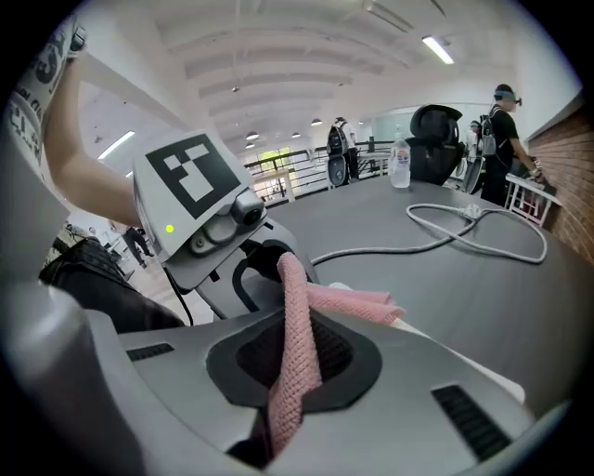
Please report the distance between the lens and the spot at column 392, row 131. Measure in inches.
139.2 inches.
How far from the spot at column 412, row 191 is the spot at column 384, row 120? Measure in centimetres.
542.7 centimetres.
